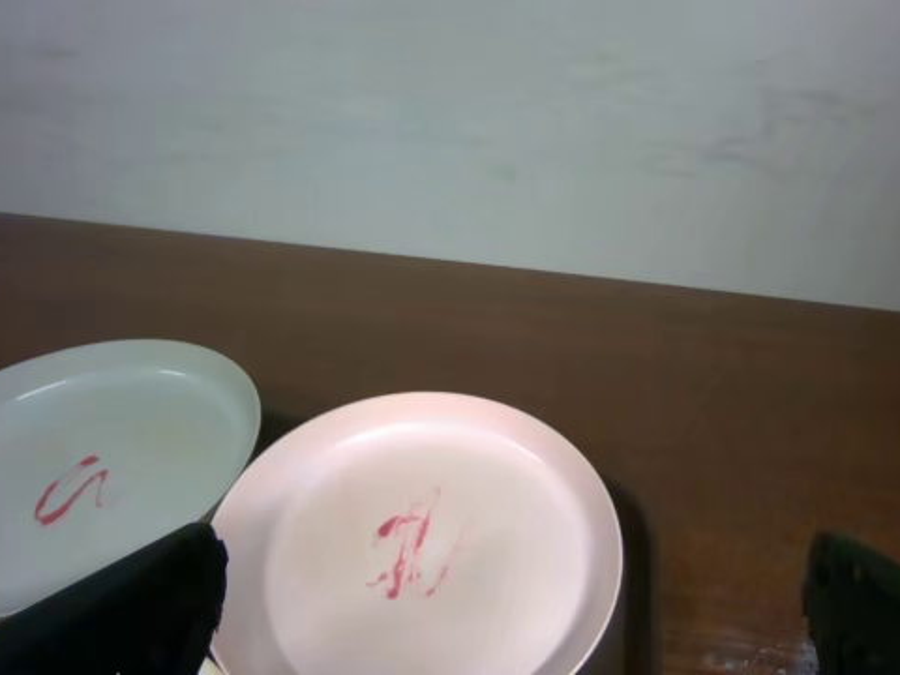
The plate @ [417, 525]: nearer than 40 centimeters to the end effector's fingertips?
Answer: yep
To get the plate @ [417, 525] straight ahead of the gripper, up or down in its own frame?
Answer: down
